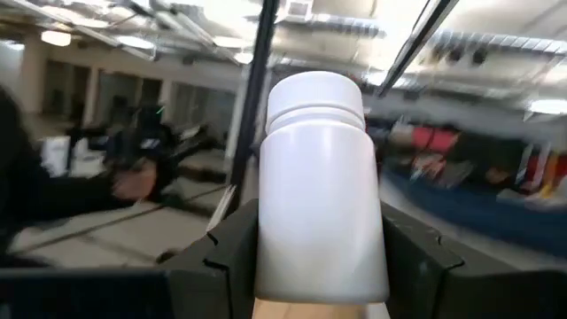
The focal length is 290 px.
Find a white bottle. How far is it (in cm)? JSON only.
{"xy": [322, 256], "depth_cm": 7.8}
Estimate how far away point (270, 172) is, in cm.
9.3
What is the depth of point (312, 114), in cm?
9.5
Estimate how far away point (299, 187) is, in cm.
8.6
